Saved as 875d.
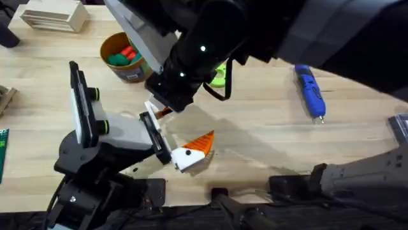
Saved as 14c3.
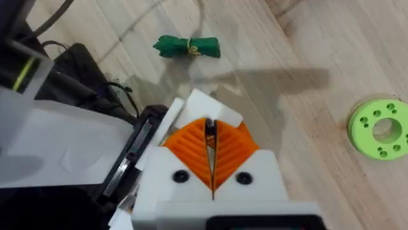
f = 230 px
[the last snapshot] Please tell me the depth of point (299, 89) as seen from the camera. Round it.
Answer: 36 cm
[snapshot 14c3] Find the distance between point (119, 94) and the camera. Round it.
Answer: 40 cm
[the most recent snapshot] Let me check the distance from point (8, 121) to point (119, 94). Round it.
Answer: 29 cm
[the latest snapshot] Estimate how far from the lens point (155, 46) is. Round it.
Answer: 35 cm
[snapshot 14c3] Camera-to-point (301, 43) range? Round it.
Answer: 35 cm
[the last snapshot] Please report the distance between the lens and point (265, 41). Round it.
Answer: 36 cm
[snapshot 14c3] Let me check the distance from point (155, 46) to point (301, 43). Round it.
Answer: 22 cm
